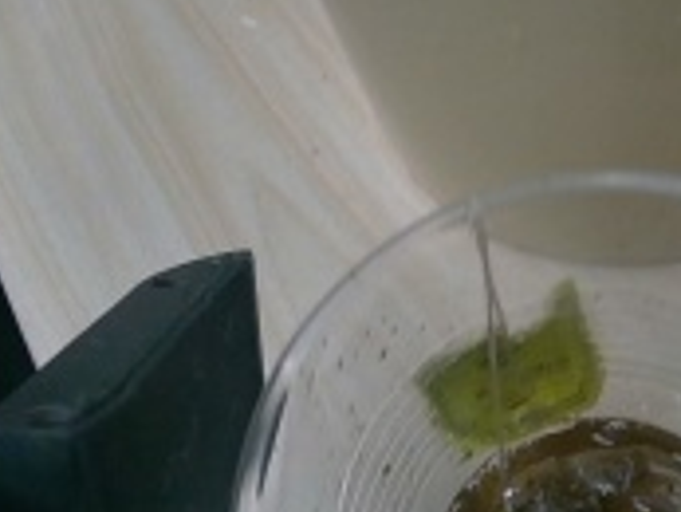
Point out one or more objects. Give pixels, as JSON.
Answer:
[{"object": "green paper tag", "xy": [517, 372]}, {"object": "clear plastic cup", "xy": [616, 454]}]

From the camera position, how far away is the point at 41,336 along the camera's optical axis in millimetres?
220

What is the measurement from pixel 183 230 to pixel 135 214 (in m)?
0.015

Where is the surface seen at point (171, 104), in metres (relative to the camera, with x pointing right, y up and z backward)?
(-0.045, 0.042, -0.252)

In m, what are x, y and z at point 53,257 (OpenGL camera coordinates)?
(-0.069, 0.000, -0.232)

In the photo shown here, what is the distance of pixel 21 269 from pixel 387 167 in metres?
0.094

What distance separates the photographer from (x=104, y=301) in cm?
22.0

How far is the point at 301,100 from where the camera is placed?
0.241 metres

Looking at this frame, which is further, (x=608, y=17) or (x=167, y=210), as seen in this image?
(x=167, y=210)

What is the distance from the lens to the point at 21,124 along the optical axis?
0.262m

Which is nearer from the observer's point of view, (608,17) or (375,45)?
(608,17)

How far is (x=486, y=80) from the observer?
155 millimetres

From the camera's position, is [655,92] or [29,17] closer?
[655,92]

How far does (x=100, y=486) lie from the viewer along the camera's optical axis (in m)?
0.069

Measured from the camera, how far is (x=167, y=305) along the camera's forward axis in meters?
0.087

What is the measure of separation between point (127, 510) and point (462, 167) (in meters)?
0.128

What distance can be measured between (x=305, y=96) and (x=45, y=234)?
0.075 metres

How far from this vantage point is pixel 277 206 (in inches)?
8.79
